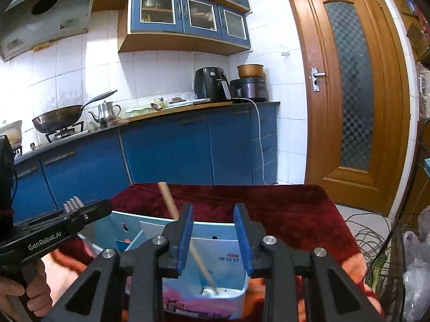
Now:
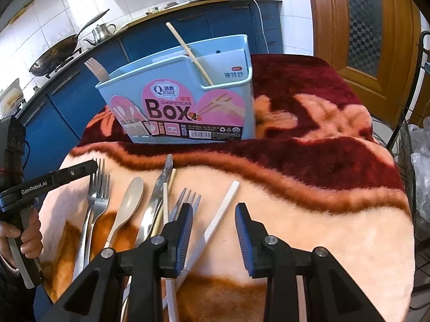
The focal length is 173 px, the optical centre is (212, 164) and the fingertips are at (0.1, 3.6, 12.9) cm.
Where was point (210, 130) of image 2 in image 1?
[198, 313]
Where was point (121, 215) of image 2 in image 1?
out of view
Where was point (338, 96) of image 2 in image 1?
[335, 250]
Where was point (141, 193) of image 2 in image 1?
out of view
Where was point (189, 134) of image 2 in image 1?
[176, 310]
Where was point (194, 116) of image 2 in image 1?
[182, 305]
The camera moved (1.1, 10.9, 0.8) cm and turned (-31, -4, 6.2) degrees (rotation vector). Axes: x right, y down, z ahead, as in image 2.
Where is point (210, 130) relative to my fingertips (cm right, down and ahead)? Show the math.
In image 1: (198, 313)
Lens distortion: too large to triangulate
Estimated depth ≈ 19.1 cm
Right of the camera = (x - centre x) × depth / focal length = (210 - 212) × 19.1 / 173 = -0.2 cm
Down from the camera = (y - centre y) × depth / focal length = (130 - 164) × 19.1 / 173 = -3.8 cm
From the fingertips = (right, down, depth) - fingertips = (-0.2, -3.8, 19.1) - (0.1, 3.6, 12.9) = (-0.3, -7.4, 6.2) cm
Would closing now pinch that exact spot? no
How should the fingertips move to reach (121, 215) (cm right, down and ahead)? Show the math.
In image 1: out of view, so can't triangulate
Estimated depth ≈ 15.8 cm
Right of the camera ≈ -9.7 cm
Down from the camera ≈ 5.4 cm
From the fingertips = (right, down, depth) - fingertips = (-9.7, 5.4, 15.8) - (0.1, 3.6, 12.9) = (-9.8, 1.8, 2.9) cm
Would closing now pinch that exact spot? no
